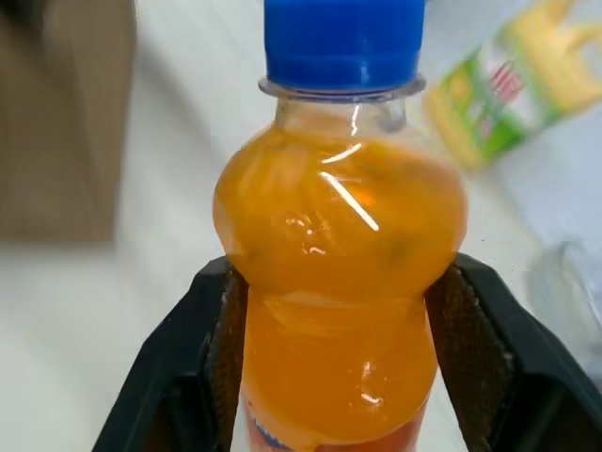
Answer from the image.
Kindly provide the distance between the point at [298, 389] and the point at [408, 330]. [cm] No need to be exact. I'd say 3 cm.
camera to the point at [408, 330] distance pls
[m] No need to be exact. About 0.08 m.
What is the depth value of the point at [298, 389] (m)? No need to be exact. The depth is 0.09 m.
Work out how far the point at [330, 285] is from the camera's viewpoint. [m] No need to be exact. Roughly 0.07 m from the viewpoint.
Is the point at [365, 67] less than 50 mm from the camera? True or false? false
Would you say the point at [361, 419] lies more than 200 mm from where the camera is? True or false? false
